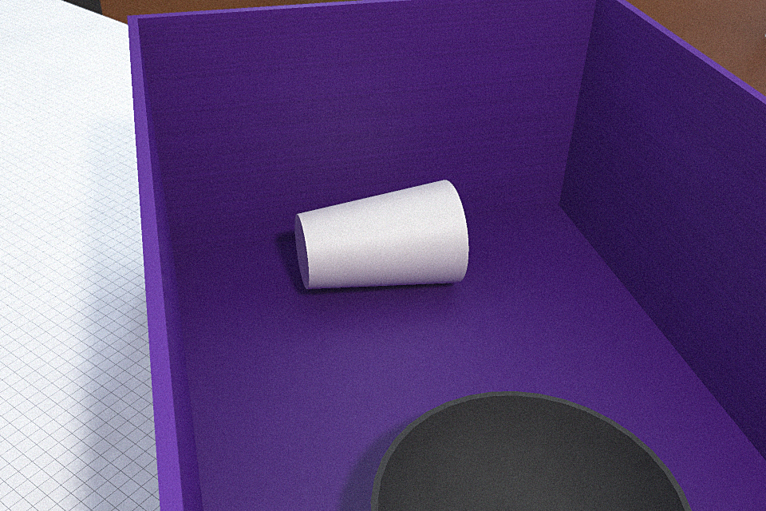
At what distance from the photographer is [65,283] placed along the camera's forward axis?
54.2cm

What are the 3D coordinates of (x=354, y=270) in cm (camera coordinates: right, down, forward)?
(-1.7, 0.9, 50.1)

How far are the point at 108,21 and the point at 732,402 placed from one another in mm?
761

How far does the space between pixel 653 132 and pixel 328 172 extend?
8.31 inches

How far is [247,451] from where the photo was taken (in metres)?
0.43

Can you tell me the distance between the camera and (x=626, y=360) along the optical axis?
19.41 inches

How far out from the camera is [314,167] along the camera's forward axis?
0.55 m

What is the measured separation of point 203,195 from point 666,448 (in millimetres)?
323

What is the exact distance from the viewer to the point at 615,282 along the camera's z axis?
21.83 inches

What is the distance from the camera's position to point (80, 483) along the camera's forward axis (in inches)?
16.29

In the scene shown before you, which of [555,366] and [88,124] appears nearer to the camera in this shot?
[555,366]

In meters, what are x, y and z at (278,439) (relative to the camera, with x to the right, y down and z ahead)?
(-0.055, 0.098, 0.436)

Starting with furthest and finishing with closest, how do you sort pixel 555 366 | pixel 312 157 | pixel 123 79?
pixel 123 79
pixel 312 157
pixel 555 366

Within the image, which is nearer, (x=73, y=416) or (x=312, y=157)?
(x=73, y=416)

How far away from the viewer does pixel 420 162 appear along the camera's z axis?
0.57m

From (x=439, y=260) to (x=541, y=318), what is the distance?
0.252 feet

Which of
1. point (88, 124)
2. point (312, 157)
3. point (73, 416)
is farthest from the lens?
point (88, 124)

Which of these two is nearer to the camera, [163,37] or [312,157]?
[163,37]

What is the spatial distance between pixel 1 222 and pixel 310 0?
7.563 feet

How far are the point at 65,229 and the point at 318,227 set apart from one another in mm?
212

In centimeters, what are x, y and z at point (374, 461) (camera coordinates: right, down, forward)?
(-0.4, 10.7, 42.6)

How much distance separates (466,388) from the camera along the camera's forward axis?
1.544 ft

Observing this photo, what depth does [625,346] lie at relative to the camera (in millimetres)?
503
